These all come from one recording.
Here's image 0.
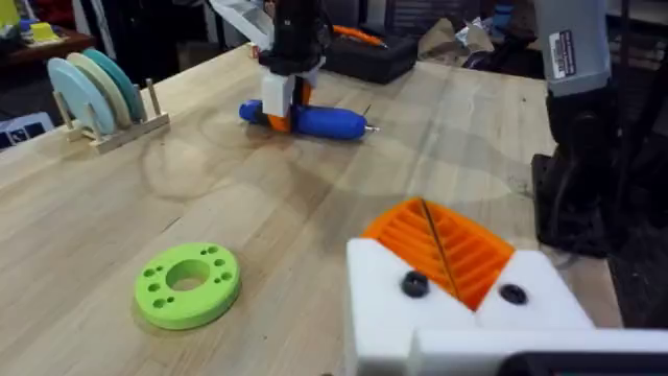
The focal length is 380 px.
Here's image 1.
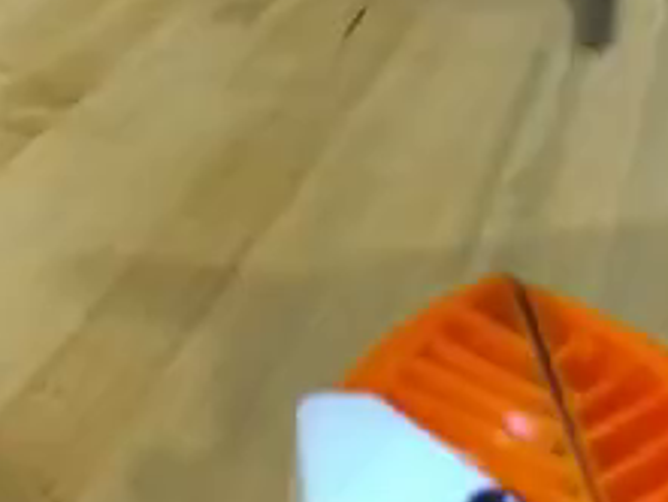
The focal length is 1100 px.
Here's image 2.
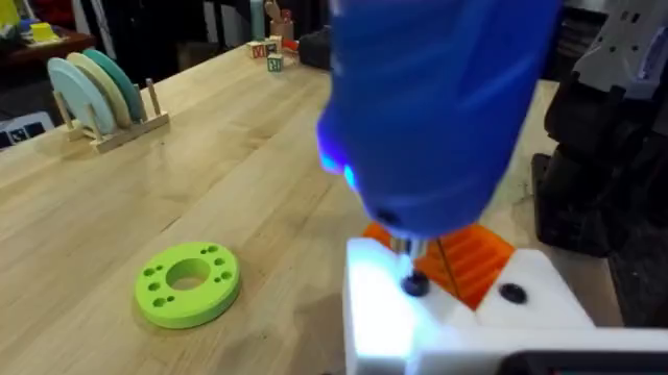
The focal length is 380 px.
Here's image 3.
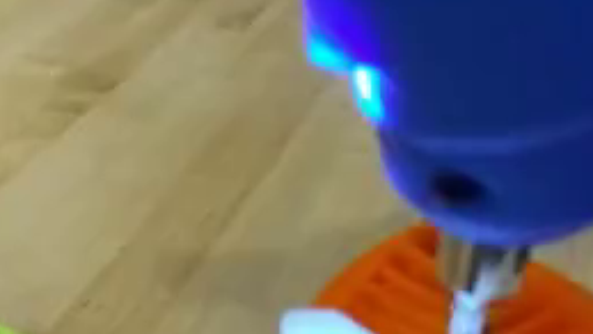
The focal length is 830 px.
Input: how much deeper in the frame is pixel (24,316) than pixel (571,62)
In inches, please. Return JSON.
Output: {"result_in": 12.3}
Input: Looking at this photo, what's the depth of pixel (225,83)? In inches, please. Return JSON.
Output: {"result_in": 24.1}
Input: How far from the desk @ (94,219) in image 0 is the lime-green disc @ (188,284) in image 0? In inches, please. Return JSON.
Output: {"result_in": 6.4}
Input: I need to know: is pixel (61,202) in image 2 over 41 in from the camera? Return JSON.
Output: {"result": false}
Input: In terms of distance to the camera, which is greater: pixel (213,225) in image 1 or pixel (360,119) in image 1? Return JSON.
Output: {"result": "pixel (360,119) in image 1"}
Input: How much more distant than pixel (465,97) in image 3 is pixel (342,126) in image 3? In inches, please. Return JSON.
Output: {"result_in": 19.0}
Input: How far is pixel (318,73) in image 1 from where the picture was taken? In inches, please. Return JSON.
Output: {"result_in": 25.0}
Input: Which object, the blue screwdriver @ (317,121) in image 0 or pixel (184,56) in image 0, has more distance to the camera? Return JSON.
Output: {"result": "pixel (184,56) in image 0"}
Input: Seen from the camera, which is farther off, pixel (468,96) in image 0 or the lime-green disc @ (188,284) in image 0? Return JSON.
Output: {"result": "pixel (468,96) in image 0"}
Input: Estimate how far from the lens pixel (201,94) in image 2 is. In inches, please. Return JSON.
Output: {"result_in": 28.6}
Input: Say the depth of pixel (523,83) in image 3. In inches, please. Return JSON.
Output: {"result_in": 3.2}
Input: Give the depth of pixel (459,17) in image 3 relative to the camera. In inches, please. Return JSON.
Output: {"result_in": 3.1}
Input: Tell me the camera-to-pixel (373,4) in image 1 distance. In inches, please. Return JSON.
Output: {"result_in": 28.6}
